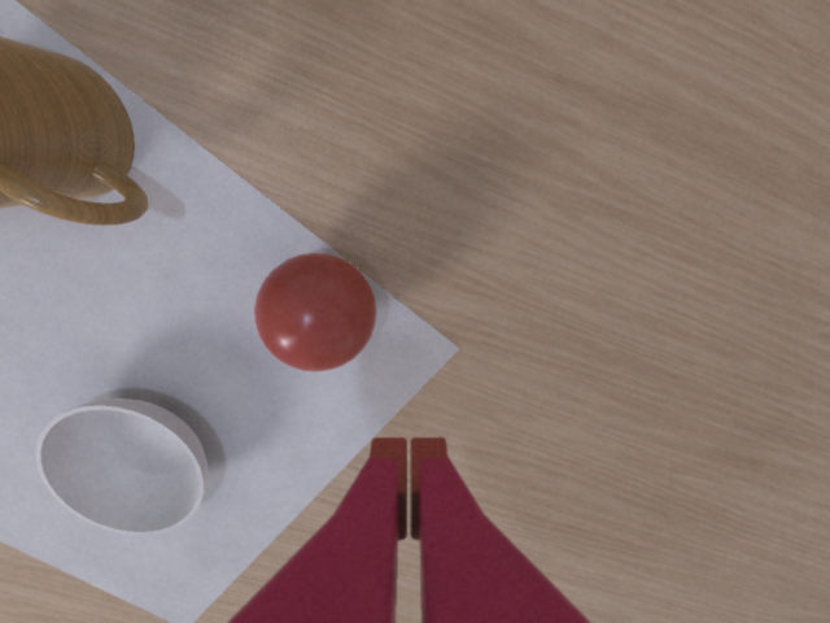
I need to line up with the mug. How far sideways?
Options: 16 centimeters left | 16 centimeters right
16 centimeters left
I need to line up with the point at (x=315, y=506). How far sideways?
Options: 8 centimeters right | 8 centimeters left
8 centimeters left
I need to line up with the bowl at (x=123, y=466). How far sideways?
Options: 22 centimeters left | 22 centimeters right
22 centimeters left
